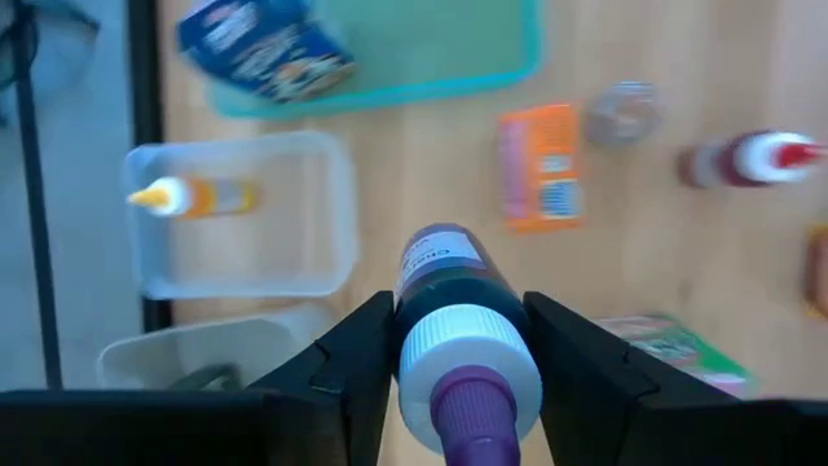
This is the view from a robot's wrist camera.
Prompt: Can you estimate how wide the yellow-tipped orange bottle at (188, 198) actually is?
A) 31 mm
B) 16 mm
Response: A

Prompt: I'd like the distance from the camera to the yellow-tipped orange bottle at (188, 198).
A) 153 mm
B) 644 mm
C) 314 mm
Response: C

